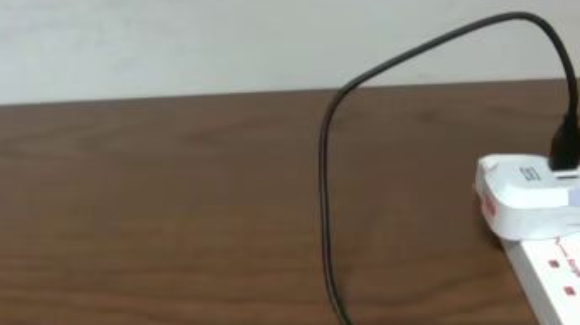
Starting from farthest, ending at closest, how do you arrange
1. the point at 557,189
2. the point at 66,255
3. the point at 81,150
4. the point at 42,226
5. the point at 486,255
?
the point at 81,150
the point at 42,226
the point at 66,255
the point at 486,255
the point at 557,189

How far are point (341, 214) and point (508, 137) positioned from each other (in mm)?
193

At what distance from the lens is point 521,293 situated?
1.070ft

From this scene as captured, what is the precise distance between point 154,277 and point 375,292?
14.8 cm

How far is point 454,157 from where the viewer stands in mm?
472

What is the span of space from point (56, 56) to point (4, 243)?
0.27 meters

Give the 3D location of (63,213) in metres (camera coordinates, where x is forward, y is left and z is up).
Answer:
(0.446, 0.183, -0.041)

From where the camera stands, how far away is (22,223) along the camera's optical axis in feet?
1.44

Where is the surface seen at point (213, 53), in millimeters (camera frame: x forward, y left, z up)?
(606, 83, 119)

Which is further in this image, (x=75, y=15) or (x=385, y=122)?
(x=75, y=15)

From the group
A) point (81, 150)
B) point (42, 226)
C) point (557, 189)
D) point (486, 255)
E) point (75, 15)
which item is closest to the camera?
point (557, 189)

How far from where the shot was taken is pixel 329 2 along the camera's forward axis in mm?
577

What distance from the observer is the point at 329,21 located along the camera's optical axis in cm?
58.6

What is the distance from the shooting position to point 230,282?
0.36 meters

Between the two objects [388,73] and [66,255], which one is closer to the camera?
[66,255]

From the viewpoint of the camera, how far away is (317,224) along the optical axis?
15.95 inches

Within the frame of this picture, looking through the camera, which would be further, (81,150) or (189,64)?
(189,64)

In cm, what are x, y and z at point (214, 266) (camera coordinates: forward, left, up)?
(37.2, 5.1, -7.1)

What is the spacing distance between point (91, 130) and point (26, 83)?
0.12 m

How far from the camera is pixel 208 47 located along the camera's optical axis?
0.60 meters

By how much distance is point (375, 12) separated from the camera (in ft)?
1.91

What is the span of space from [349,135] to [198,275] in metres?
0.22

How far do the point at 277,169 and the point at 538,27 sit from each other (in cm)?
33.3
